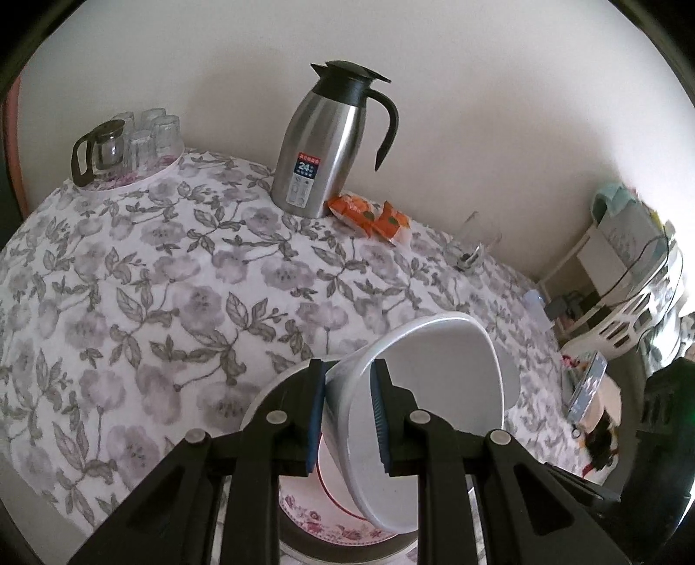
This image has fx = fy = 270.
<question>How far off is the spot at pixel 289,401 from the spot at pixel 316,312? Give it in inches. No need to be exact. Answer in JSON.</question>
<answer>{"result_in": 10}</answer>
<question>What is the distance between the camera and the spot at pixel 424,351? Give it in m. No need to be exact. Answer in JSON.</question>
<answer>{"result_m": 0.16}</answer>
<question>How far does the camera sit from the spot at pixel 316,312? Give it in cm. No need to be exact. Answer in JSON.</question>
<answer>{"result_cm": 35}</answer>
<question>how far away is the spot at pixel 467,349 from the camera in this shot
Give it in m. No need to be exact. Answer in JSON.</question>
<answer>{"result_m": 0.15}</answer>
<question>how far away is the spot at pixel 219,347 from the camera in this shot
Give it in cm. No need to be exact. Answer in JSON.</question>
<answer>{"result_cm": 27}</answer>
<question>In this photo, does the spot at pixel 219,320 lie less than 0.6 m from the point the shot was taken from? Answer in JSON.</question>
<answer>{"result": true}</answer>
